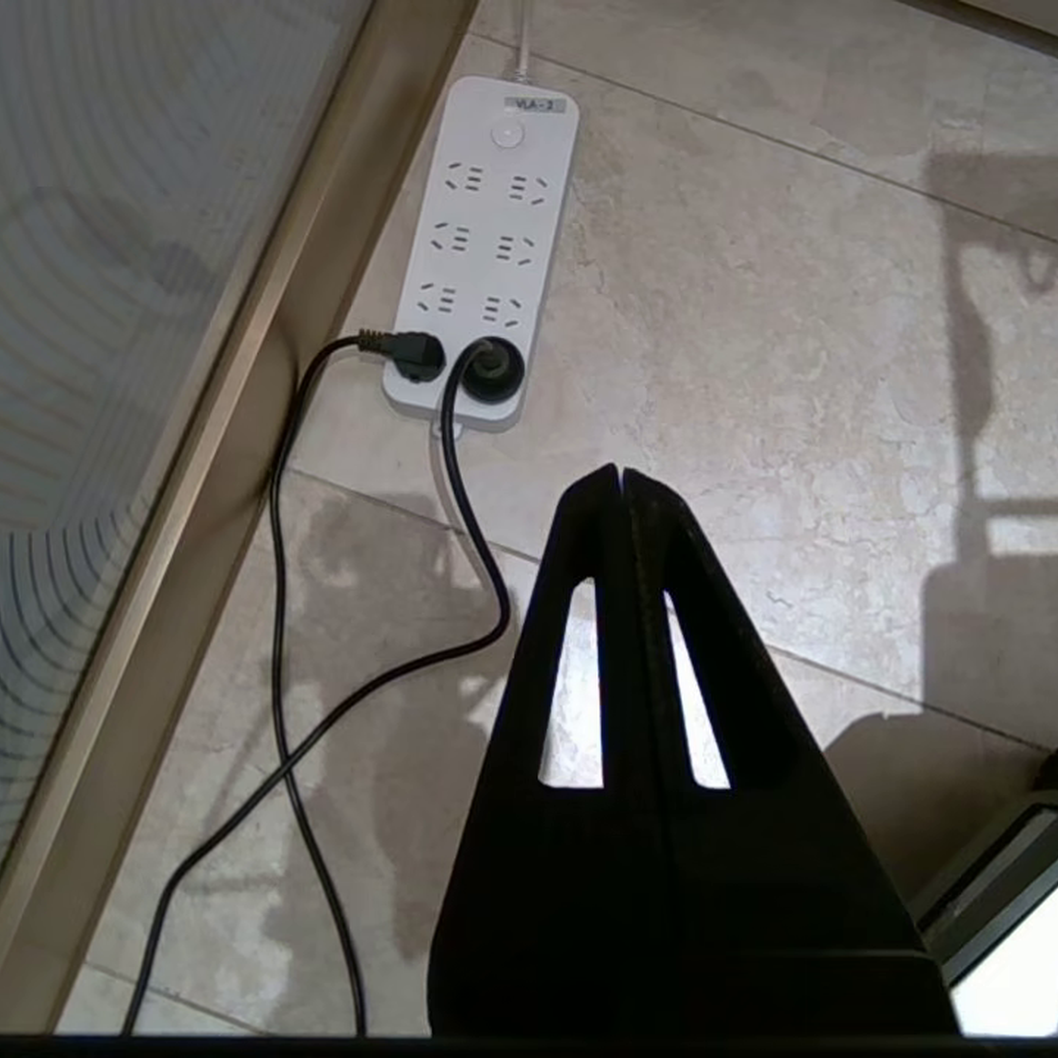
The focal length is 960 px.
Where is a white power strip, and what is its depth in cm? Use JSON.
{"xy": [509, 122], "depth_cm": 61.6}
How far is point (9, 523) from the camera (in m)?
0.38
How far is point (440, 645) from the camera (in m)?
0.60
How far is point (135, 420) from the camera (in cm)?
44.9
